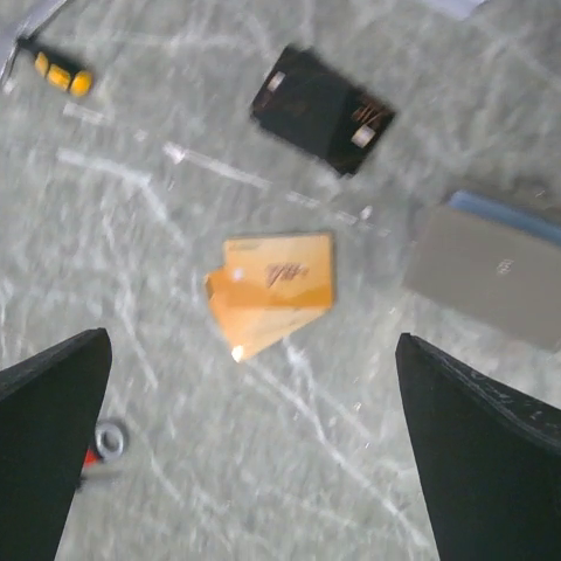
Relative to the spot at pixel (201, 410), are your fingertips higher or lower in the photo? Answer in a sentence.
The fingertips are higher in the photo.
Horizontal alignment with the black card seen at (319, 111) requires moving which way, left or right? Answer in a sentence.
The black card seen at (319, 111) is positioned to the gripper's right.
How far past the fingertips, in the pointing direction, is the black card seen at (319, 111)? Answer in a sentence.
Looking down the gripper's axis, the fingertips are behind the black card seen at (319, 111) by 9.6 inches.
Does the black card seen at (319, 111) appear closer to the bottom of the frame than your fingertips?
No.
